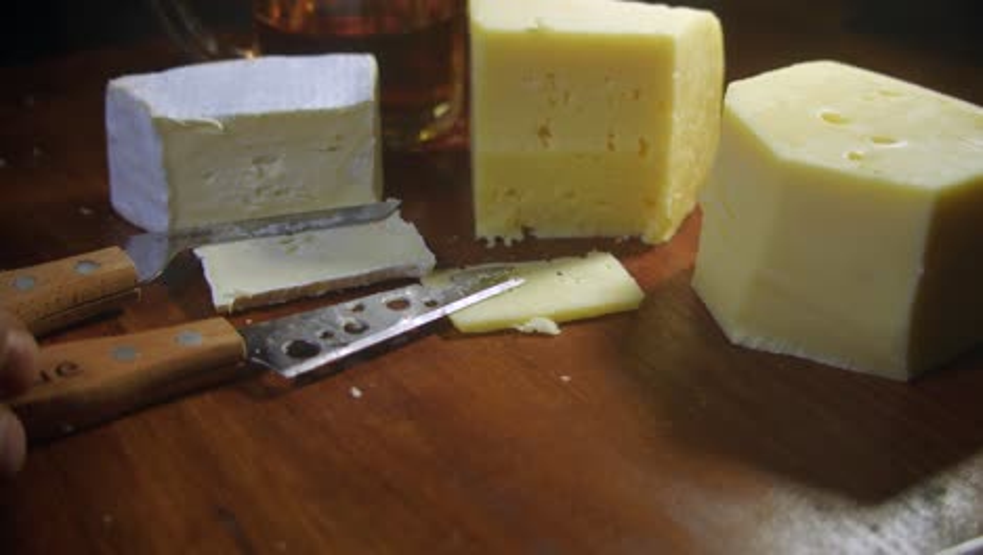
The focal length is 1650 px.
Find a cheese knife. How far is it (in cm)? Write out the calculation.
Position in the image: (225, 354)
Endpoints: (11, 404), (519, 282)
Size in the image = √((519 − 11)² + (404 − 282)²) = 522 px
Actual size ≈ 18.0 cm
Depth = focal length × actual size ÷ size in the image = 1650 × 18.0 ÷ 522 = 56.9 cm
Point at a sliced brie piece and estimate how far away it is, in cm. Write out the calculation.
Position in the image: (242, 139)
Endpoints: (110, 156), (377, 122)
Size in the image = √((377 − 110)² + (156 − 122)²) = 269 px
Actual size ≈ 10.9 cm
Depth = focal length × actual size ÷ size in the image = 1650 × 10.9 ÷ 269 = 66.9 cm
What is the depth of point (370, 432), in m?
0.56
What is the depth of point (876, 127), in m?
0.60
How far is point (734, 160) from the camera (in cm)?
61.1
